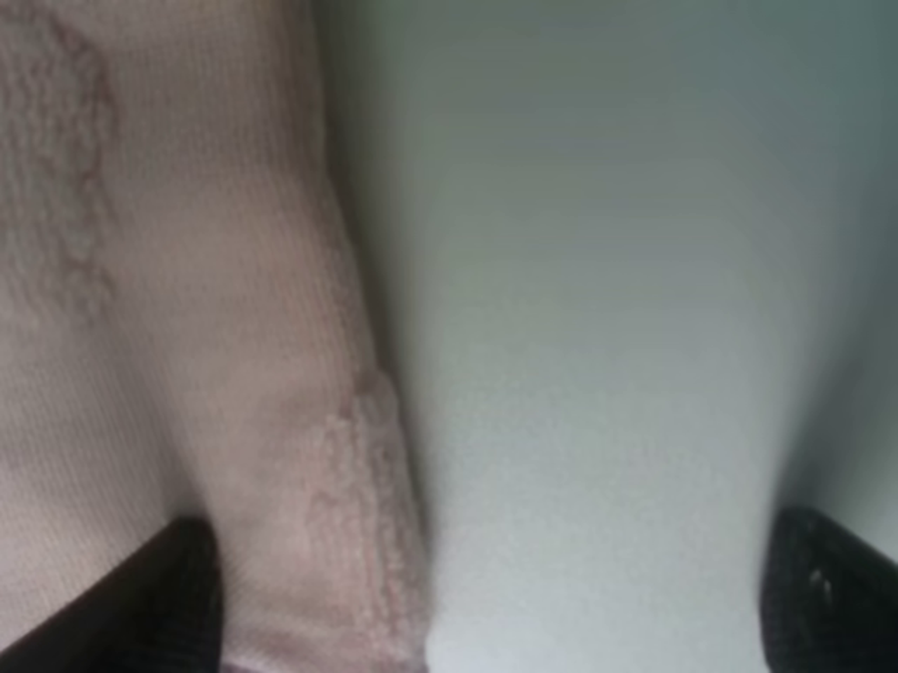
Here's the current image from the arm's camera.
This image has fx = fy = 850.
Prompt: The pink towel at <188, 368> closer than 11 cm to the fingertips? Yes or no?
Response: Yes.

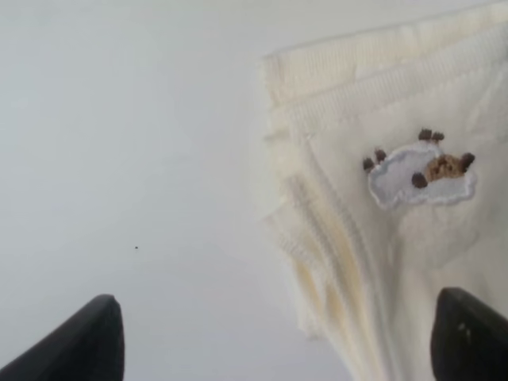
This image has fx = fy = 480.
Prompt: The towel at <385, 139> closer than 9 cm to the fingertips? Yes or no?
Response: No.

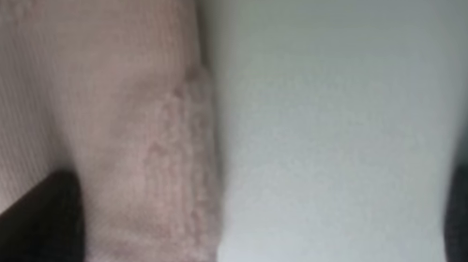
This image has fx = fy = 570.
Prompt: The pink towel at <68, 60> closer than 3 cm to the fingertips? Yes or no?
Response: No.

